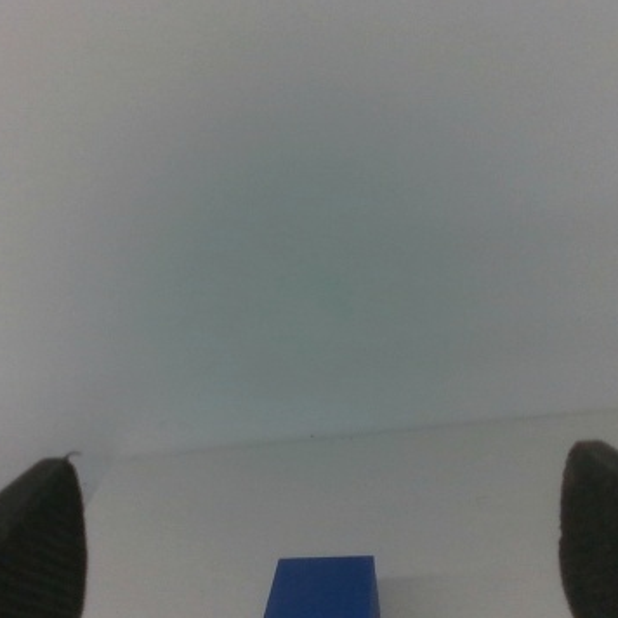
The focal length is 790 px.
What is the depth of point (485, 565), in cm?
47.1
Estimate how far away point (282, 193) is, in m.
0.597
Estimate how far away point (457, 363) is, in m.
0.638
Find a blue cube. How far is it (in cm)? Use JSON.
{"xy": [325, 585], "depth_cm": 38.4}
